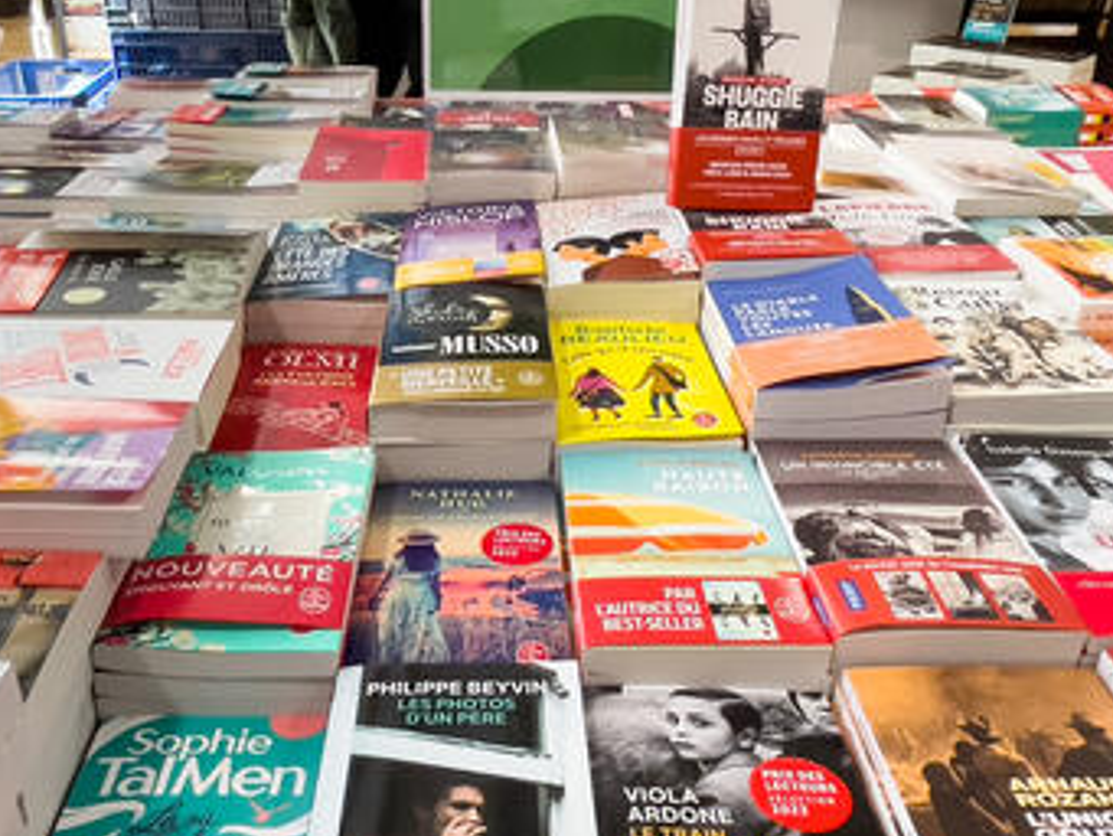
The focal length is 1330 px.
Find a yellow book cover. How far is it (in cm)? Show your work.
Position in the image: (638, 383)
Opposite edges: (556, 367), (732, 406)
Apparent size = √((732 - 556)² + (406 - 367)²) = 180 px
Actual size ≈ 10.3 cm
Depth = focal length · actual size / apparent size = 1330 · 10.3 / 180 = 76.1 cm
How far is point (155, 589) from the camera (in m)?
0.607
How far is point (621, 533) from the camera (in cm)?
63.9
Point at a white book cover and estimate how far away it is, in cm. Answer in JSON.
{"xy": [70, 357], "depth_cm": 70.5}
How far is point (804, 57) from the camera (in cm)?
87.8
